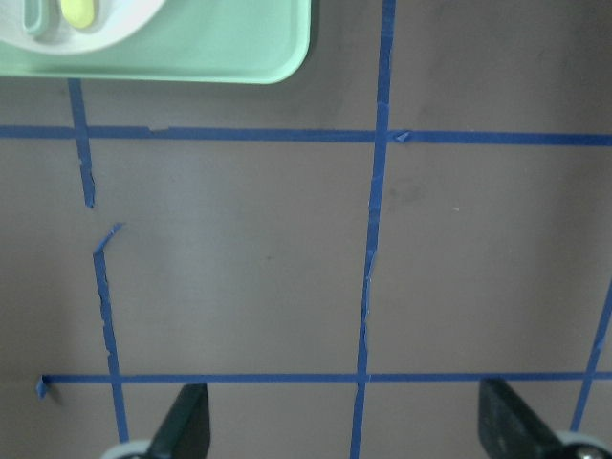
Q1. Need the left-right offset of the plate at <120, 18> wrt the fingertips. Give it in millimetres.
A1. Roughly 150 millimetres left.

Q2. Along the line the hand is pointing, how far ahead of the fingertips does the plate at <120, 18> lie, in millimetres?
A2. 180 millimetres more.

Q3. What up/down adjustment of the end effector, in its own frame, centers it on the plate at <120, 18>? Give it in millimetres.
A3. The gripper should go 194 millimetres up.

